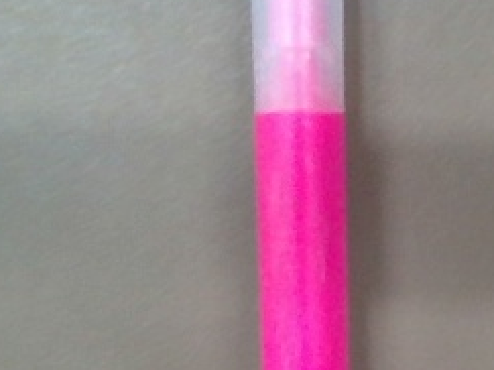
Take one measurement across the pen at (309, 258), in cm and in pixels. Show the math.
Real span ≈ 1.5 cm
Opposite edges: (259, 259), (347, 258)
Apparent span = √((347 - 259)² + (259 - 258)²) = 88 px
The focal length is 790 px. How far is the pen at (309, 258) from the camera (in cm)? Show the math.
Depth = focal length · real span / apparent span = 790 · 1.5 / 88 = 13.5 cm
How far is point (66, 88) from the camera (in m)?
0.147
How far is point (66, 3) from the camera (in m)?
0.143
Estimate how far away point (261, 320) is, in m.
0.139
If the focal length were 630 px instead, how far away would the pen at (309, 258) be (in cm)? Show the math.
Depth = focal length · real span / apparent span = 630 · 1.5 / 88 = 10.7 cm
